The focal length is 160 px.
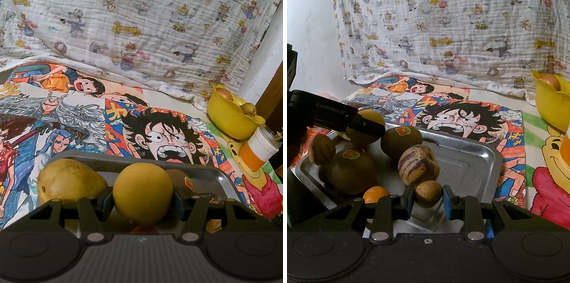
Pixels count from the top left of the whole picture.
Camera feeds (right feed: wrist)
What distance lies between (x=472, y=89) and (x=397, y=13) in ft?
1.241

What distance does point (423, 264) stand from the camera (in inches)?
1.57

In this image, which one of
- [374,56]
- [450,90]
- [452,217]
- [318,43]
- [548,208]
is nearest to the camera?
[452,217]

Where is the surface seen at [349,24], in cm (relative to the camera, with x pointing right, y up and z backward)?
(-36.5, 55.3, -55.0)

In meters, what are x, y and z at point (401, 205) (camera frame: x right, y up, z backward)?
(-0.017, -0.040, -0.096)

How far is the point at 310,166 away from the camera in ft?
0.766

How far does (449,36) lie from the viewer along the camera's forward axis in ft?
1.368

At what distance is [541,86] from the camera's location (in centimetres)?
27.2

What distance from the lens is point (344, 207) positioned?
74 mm

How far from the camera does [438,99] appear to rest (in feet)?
1.430

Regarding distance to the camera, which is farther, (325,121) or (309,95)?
(325,121)

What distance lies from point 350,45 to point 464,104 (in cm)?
62.6

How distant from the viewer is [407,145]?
0.738 ft

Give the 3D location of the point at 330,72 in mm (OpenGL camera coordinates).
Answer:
(-614, 442, -825)

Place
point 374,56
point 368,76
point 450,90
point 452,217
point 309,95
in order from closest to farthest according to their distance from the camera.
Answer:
point 452,217, point 309,95, point 450,90, point 374,56, point 368,76

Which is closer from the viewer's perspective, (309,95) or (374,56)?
(309,95)

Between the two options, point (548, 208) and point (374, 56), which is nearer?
point (548, 208)

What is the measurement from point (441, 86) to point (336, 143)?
0.366 m

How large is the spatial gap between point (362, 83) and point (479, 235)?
2.554ft

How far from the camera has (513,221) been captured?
60 mm

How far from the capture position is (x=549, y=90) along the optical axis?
0.810 ft

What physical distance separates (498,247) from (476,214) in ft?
0.086

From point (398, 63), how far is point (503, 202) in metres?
0.604
